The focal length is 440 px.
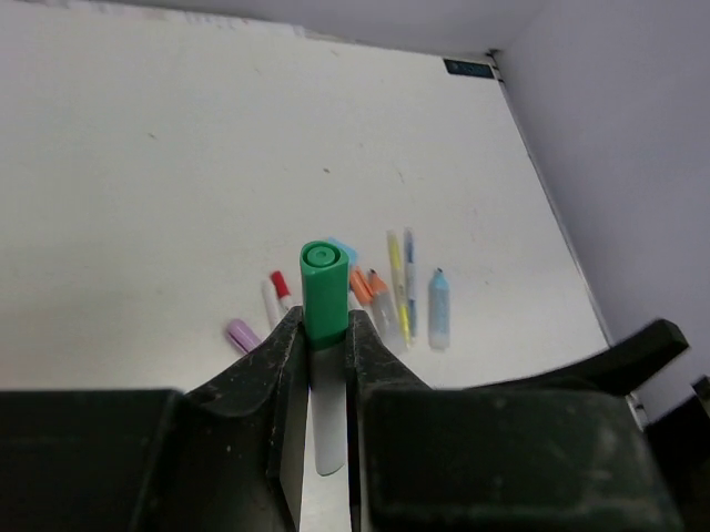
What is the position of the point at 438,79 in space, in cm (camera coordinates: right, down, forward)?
(15.1, -31.3, 71.1)

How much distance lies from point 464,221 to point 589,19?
15.39 inches

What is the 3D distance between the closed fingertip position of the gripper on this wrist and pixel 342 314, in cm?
2.3

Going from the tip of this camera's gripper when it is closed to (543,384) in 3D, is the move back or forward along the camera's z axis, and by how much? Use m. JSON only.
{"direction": "forward", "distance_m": 0.098}

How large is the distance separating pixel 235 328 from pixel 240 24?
1.389 ft

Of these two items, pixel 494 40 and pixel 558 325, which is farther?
pixel 494 40

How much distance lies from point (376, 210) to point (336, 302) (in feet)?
1.493

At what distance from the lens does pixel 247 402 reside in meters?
0.072

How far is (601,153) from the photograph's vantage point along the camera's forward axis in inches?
27.00

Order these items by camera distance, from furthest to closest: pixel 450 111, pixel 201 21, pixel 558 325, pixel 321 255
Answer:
pixel 450 111 > pixel 558 325 > pixel 201 21 > pixel 321 255

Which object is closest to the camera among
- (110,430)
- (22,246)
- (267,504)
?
(110,430)

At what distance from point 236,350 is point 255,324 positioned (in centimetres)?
3.4

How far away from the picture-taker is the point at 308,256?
4.72 inches

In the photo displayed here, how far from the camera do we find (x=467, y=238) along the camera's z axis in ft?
2.022

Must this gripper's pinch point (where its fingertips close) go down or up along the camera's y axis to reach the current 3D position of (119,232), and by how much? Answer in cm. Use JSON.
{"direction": "up", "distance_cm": 5.5}

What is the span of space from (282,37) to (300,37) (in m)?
0.028

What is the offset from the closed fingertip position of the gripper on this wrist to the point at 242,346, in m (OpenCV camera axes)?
(-0.098, 0.059, 0.281)

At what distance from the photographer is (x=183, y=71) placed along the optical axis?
1.720ft

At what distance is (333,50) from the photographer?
637 millimetres

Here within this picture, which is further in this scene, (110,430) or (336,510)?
(336,510)

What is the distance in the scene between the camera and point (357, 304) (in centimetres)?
50.1

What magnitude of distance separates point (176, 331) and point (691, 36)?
2.408 feet

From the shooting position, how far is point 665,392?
0.646m

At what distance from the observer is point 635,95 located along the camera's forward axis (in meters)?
0.634

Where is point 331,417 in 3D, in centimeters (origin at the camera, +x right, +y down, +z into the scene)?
(-0.5, 5.1, 15.2)

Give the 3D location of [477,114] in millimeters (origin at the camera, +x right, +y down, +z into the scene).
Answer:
(217, -259, 720)

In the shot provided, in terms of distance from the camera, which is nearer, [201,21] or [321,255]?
[321,255]
